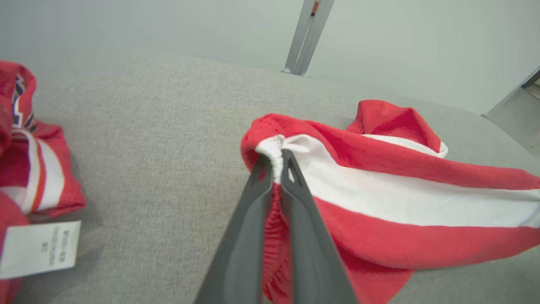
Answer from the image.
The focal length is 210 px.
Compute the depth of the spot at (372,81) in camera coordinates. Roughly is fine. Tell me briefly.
In camera coordinates, the spot at (372,81) has a depth of 75 centimetres.
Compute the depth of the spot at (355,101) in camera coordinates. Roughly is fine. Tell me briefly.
In camera coordinates, the spot at (355,101) has a depth of 37 centimetres.
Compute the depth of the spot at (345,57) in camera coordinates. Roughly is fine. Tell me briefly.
In camera coordinates, the spot at (345,57) has a depth of 68 centimetres.
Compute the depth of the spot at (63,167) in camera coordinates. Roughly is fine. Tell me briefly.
In camera coordinates, the spot at (63,167) has a depth of 14 centimetres.
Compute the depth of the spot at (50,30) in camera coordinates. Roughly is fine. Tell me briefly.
In camera coordinates, the spot at (50,30) has a depth of 54 centimetres.
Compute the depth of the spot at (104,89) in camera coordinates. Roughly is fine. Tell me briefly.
In camera coordinates, the spot at (104,89) has a depth of 25 centimetres.
